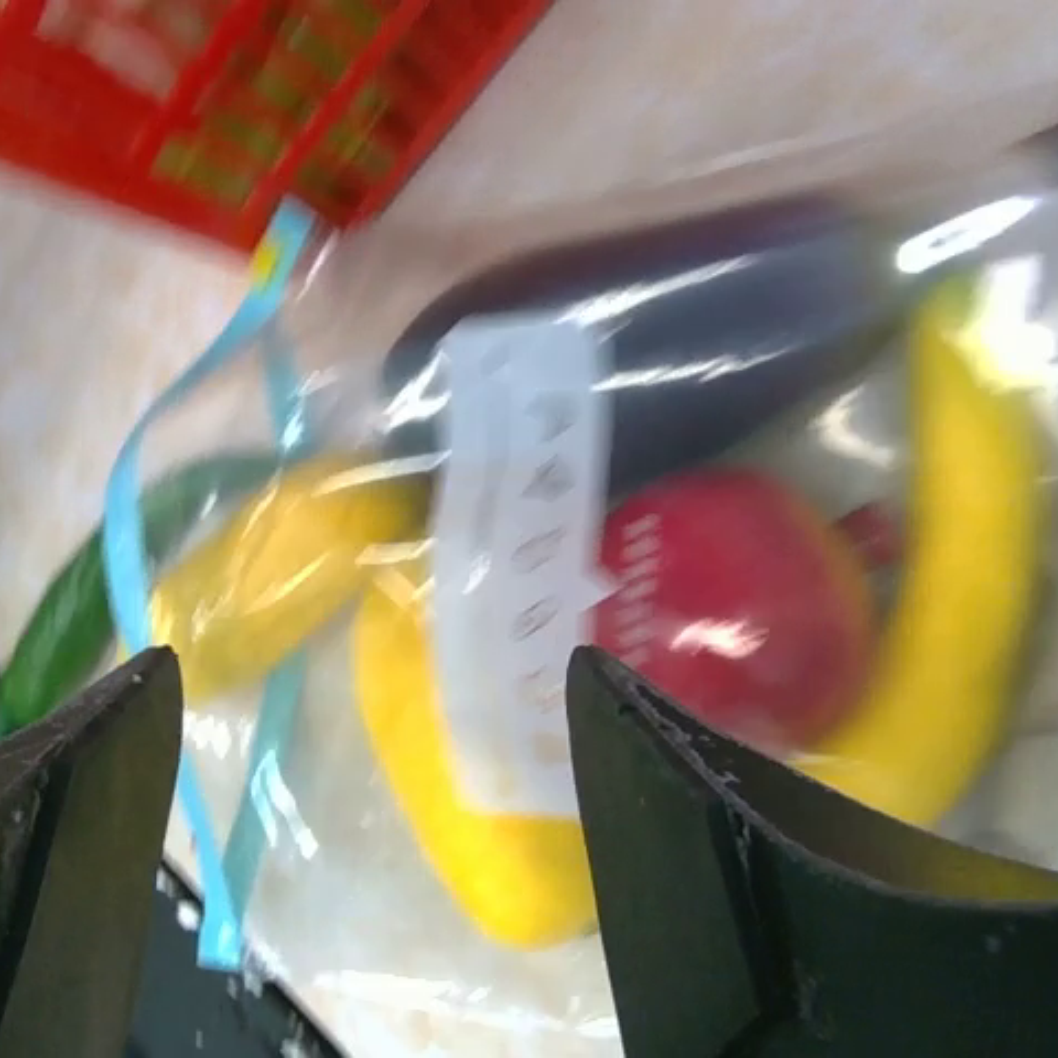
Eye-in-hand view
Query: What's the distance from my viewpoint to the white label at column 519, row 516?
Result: 8.7 in.
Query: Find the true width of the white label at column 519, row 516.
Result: 1.5 in.
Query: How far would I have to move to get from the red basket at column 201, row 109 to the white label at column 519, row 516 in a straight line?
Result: 5.3 in.
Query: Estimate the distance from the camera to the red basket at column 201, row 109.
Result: 9.7 in.
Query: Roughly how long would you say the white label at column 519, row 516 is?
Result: 4.7 in.
